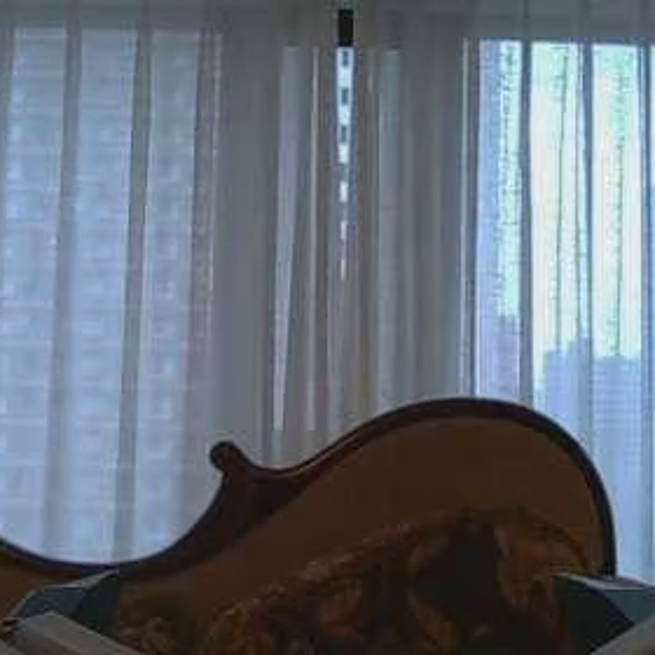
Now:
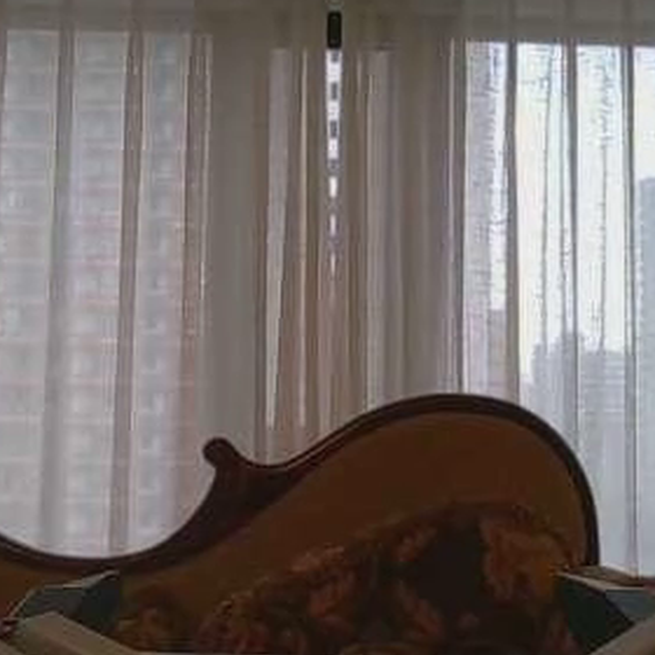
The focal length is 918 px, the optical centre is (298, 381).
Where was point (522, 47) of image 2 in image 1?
[537, 46]
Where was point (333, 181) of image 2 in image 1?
[343, 185]
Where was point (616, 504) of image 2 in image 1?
[632, 512]
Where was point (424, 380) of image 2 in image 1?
[436, 384]
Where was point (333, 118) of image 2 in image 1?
[344, 120]
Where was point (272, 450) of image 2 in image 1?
[280, 454]
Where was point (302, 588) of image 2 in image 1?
[311, 596]
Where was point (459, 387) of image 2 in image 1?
[471, 391]
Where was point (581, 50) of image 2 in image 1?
[597, 49]
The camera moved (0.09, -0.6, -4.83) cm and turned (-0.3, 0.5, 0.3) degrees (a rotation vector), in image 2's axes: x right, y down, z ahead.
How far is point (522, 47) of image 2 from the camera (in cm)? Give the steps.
Match in image 1: (537, 46)
Lens distortion: small
With the camera's turn undone = (537, 46) rotated by (0.3, -0.5, -0.3) degrees = (527, 40)
Parallax in y = 40 - 47 = -7 px, too small to triangulate
Depth ≈ 266.5 cm
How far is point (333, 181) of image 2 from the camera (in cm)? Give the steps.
Match in image 1: (343, 185)
Lens distortion: small
With the camera's turn undone = (343, 185) rotated by (0.3, -0.5, -0.3) degrees = (334, 180)
Parallax in x = 334 - 333 = 1 px, too small to triangulate
Depth ≈ 263.1 cm
